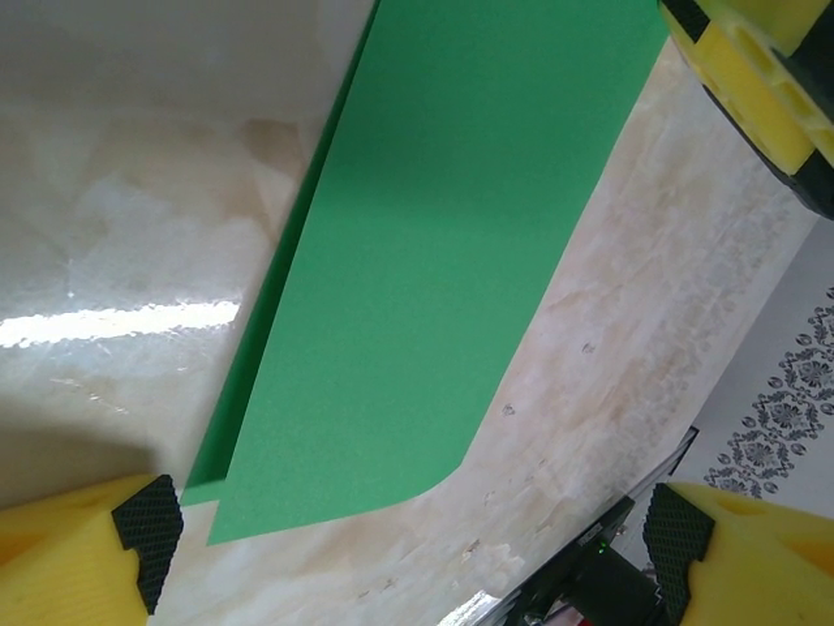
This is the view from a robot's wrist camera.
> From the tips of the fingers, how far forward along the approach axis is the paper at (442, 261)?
4.7 centimetres or so.
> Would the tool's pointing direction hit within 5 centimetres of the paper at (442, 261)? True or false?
true
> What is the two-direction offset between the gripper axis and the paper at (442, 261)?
Shift 0.7 centimetres right and 3.0 centimetres up.
